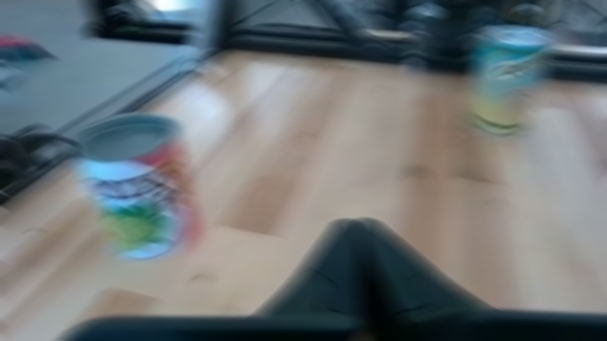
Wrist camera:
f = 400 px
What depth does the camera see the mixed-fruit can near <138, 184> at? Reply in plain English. About 24.7 cm.
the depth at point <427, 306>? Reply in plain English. Somewhere near 6.0 cm.
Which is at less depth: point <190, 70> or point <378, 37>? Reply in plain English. Point <190, 70> sits closer.
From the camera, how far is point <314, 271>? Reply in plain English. About 7.2 cm from the camera.
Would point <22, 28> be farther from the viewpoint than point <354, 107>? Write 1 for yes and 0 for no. 1
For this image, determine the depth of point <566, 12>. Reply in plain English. Point <566, 12> sits about 325.1 cm away.
